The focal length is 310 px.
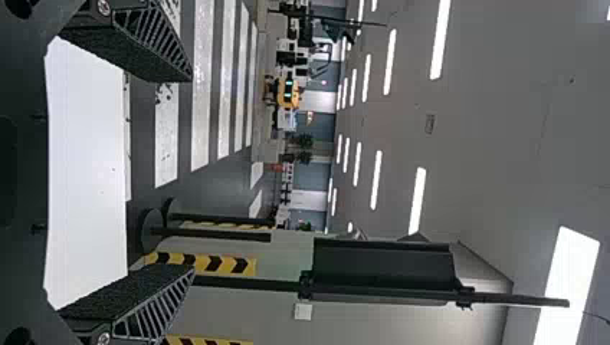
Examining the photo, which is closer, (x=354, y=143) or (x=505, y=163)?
(x=505, y=163)

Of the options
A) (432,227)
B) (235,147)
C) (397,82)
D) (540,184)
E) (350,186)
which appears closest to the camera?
(540,184)

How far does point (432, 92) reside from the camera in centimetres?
406.2

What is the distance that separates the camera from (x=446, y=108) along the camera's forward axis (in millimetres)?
3610

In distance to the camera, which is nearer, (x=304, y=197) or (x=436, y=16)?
(x=436, y=16)

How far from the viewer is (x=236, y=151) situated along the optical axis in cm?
506.2

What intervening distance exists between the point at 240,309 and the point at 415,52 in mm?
4391

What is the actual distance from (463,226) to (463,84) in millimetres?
1473

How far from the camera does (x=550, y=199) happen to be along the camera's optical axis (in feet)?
6.601

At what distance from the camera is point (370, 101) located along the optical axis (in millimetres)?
7715

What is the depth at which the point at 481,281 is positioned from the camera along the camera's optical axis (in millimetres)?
2283

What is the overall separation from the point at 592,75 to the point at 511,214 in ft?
3.495

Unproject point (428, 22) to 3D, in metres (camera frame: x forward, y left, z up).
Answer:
(4.453, -1.694, 2.140)

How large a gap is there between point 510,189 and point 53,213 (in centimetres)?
275.1

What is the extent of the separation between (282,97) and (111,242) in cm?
660.6

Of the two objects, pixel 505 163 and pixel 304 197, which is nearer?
pixel 505 163

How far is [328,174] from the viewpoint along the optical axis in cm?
1254.7

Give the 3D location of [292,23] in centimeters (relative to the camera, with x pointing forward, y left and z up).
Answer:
(846.0, 46.5, 401.4)

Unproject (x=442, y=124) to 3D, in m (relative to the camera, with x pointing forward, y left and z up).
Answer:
(3.690, -1.569, 0.556)

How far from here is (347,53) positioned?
11.180m

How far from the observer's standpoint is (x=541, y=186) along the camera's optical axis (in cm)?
209.4

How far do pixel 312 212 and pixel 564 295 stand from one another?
10.992 meters

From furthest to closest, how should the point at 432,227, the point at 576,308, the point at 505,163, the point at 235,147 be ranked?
the point at 235,147 → the point at 432,227 → the point at 505,163 → the point at 576,308
